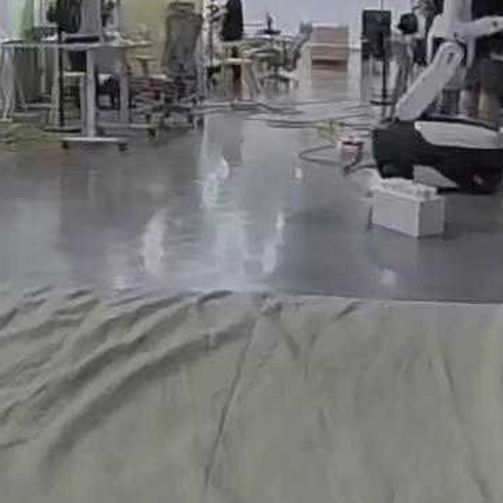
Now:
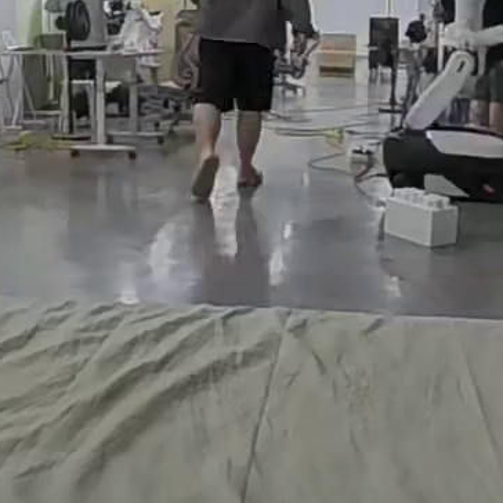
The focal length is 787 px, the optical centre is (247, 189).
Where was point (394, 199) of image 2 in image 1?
[383, 190]
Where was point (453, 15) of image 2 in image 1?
[443, 7]
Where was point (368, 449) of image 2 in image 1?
[335, 428]
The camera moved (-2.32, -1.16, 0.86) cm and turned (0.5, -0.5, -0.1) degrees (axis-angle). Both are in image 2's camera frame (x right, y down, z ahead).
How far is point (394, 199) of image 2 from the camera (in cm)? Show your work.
Same point in image 1: (383, 190)
Lens distortion: small
With the camera's turn undone = (383, 190) rotated by (-0.5, 0.5, 0.1) degrees = (390, 197)
Shift in x = 390 - 394 = -4 px, too small to triangulate
Depth ~ 336.0 cm
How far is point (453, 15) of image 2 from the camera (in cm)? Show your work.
Same point in image 1: (443, 7)
Lens distortion: too large to triangulate
Depth ~ 398.0 cm
